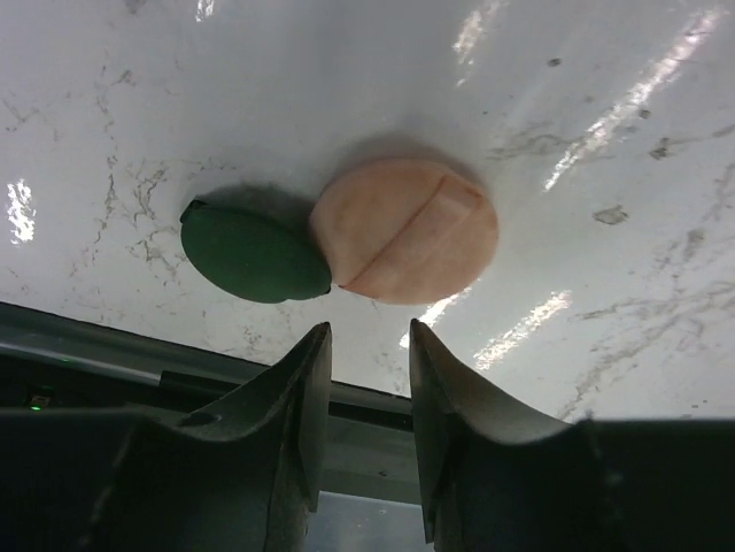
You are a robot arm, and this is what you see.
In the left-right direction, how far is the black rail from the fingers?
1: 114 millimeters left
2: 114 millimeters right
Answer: 1
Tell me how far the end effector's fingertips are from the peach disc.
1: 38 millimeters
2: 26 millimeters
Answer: 1
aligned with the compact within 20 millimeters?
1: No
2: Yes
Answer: 1
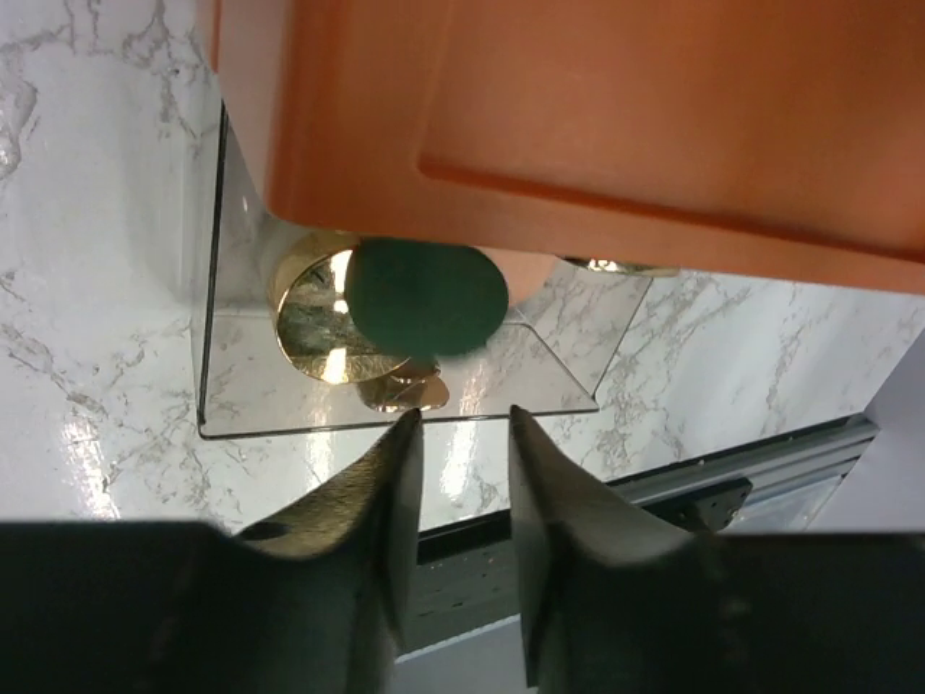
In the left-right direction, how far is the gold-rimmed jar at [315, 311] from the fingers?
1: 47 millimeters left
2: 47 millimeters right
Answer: 1
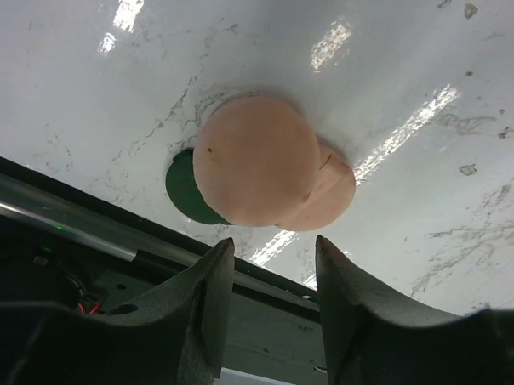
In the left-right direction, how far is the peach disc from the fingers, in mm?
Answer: 10 millimeters left.
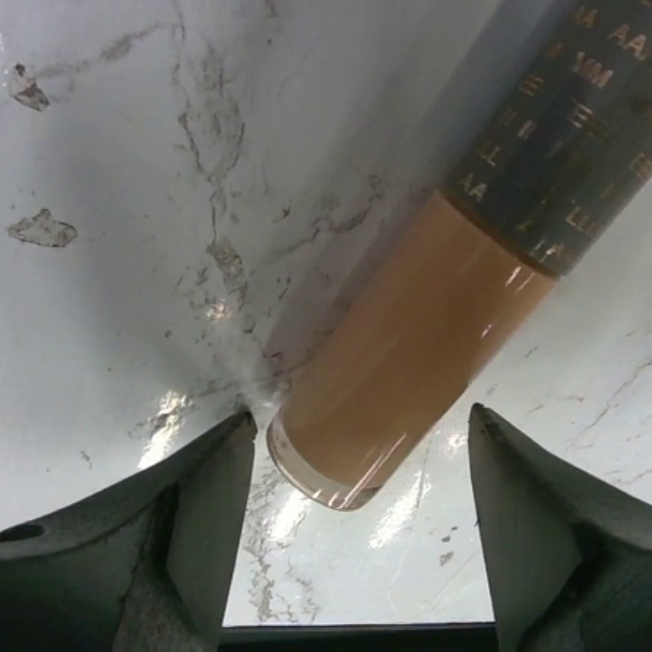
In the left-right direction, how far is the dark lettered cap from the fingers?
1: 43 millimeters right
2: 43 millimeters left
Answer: 1
